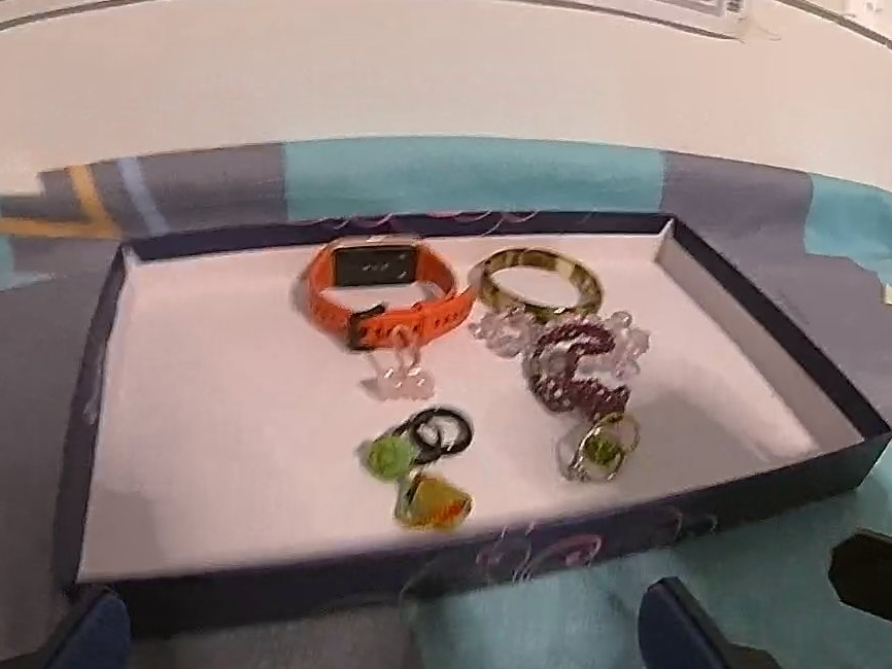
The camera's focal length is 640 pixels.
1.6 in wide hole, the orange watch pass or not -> No
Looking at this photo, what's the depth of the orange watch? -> 11.5 in
